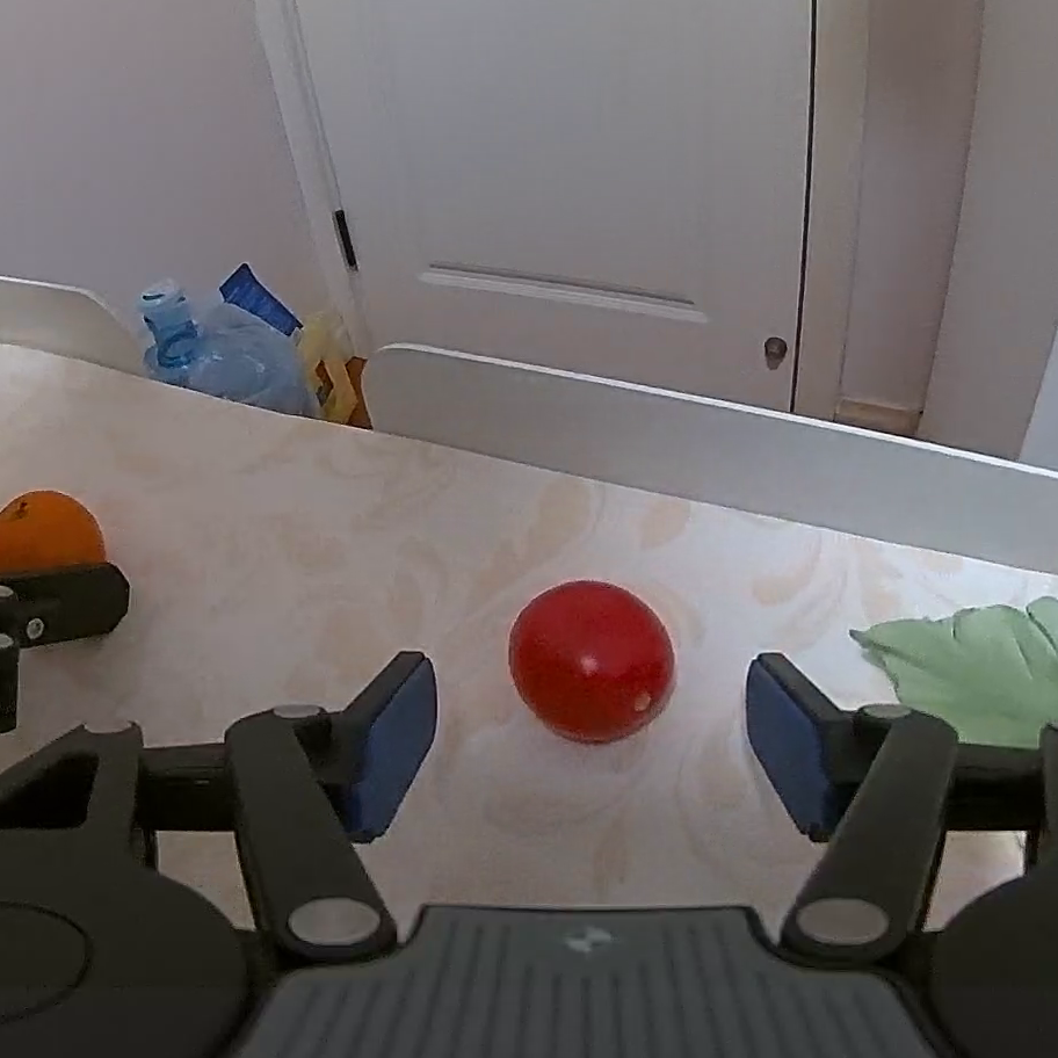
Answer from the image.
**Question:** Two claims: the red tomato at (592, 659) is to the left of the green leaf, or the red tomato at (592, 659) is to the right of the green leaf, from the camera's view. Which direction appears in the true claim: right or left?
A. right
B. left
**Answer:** B. left

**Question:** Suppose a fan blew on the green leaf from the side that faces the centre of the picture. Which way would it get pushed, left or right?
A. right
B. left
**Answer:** A. right

